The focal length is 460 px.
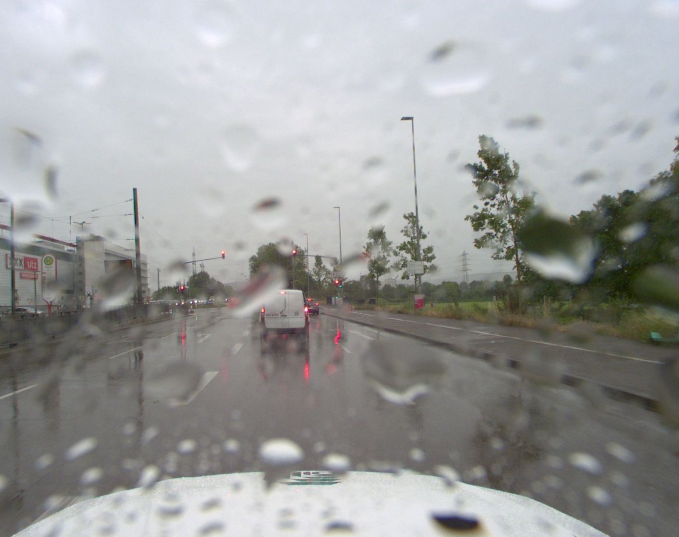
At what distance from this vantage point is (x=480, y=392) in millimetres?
7253

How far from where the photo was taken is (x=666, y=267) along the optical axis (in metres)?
42.0

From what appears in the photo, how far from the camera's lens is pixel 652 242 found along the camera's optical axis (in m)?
41.4

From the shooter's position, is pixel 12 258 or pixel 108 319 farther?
pixel 108 319

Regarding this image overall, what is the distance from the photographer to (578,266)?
176ft

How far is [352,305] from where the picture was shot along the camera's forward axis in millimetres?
47728

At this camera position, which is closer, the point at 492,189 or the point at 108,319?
the point at 492,189

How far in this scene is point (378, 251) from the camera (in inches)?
1785

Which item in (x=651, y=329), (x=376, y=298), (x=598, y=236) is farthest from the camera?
(x=598, y=236)

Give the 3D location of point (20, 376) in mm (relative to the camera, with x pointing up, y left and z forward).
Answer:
(-3324, 10043, 13433)

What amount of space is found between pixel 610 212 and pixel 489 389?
52.3 metres

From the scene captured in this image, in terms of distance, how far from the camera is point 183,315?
4005 cm

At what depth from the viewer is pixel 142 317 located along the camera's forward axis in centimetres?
2757

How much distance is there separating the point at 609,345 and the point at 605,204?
4729 cm

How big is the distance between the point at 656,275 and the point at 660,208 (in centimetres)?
641

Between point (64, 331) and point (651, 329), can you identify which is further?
point (64, 331)

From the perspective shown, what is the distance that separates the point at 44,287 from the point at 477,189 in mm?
17649

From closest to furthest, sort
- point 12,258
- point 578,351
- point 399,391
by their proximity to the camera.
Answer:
point 399,391 → point 578,351 → point 12,258

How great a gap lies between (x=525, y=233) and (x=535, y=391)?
529 inches

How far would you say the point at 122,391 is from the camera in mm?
7263

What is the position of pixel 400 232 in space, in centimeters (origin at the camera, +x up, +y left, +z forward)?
(246, -419, 3398)

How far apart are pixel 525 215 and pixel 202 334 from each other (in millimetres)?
61489

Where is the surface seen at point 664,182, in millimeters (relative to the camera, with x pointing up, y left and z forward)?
(7200, -27805, 43682)
